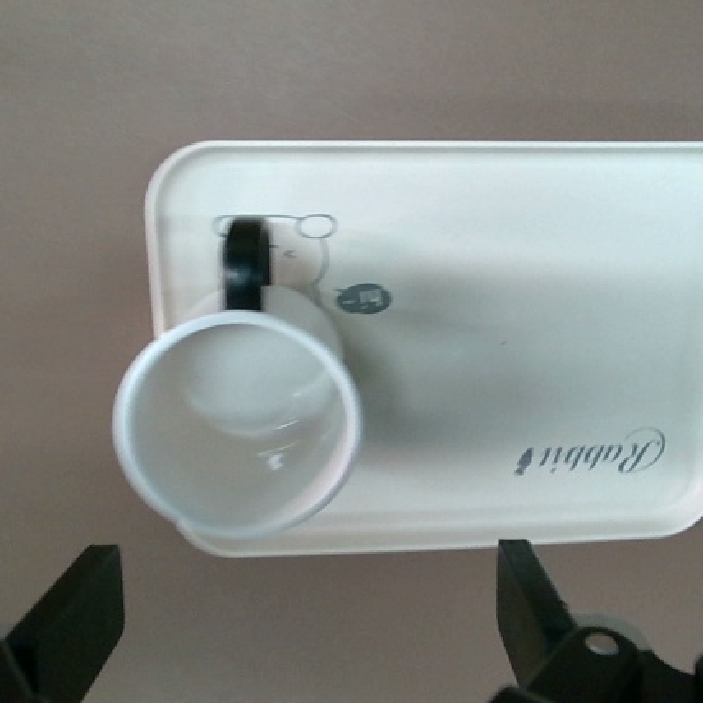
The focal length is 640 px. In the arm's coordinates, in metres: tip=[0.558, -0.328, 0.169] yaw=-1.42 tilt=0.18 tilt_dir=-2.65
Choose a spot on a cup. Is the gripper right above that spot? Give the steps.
Cup: pixel (237, 422)
Spot straight below the gripper: (311, 351)
Offset right in the picture ≈ -0.040 m
Offset up in the picture ≈ -0.037 m
Picture right, in the arm's axes = (cos(yaw), sin(yaw)) = (cos(-1.42), sin(-1.42)) = (0.150, -0.989)
Picture up, in the arm's axes = (-sin(yaw), cos(yaw)) = (0.989, 0.150)
Move = offset right × picture right + offset up × picture up = -0.040 × (0.150, -0.989) + (-0.037) × (0.989, 0.150) = (-0.043, 0.034) m
New position = tip + move = (0.558, -0.328) + (-0.043, 0.034) = (0.515, -0.294) m
Length of the move = √((-0.043)² + 0.034²) = 0.055 m
Lined up (within 0.02 m)? 0.055 ≥ 0.02, so no
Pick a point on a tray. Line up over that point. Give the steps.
Tray: pixel (536, 299)
Spot straight below the gripper: (311, 351)
Offset right in the picture ≈ 0.119 m
Offset up in the picture ≈ 0.022 m
Picture right, in the arm's axes = (cos(yaw), sin(yaw)) = (cos(-1.42), sin(-1.42)) = (0.150, -0.989)
Picture up, in the arm's axes = (-sin(yaw), cos(yaw)) = (0.989, 0.150)
Move = offset right × picture right + offset up × picture up = 0.119 × (0.150, -0.989) + 0.022 × (0.989, 0.150) = (0.040, -0.114) m
New position = tip + move = (0.558, -0.328) + (0.040, -0.114) = (0.598, -0.442) m
Length of the move = √(0.040² + (-0.114)²) = 0.121 m
Lined up to begin with (within 0.02 m)? 0.121 ≥ 0.02, so no
